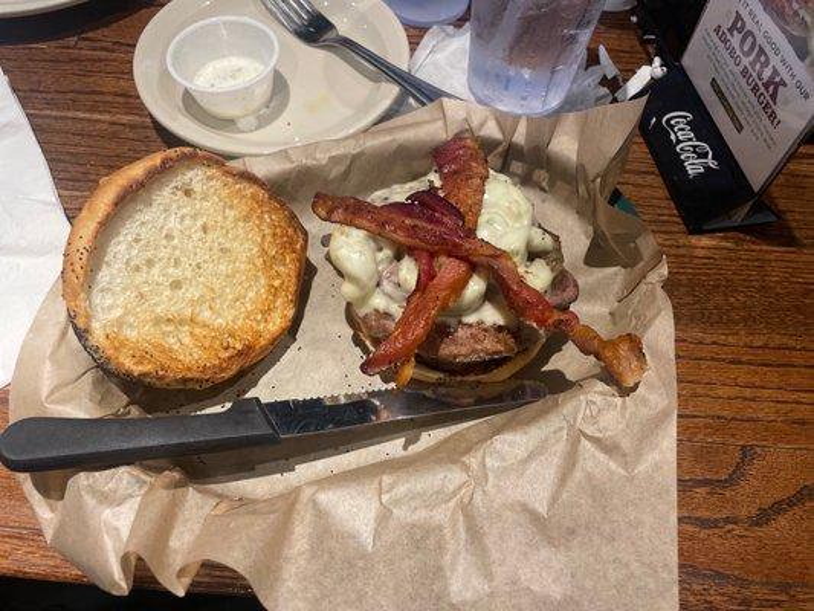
the burger bottom bun at pixel <457, 378> / the bacon strip at pixel <504, 274> distance:
0.061 m
deeper object, the ranch dipping sauce vs the toasted bun top:
The ranch dipping sauce
the burger bottom bun distance from viewpoint:
0.528 m
depth at the melted white cheese:
0.513 m
deeper of the point at <28, 124> and the bacon strip at pixel <504, 274>:
The point at <28, 124>
the point at <636, 23> z distance from camera:
0.678 m
the point at <567, 219> z distance from camera:
0.584 m
measured depth of the point at <761, 136>:
0.559 m
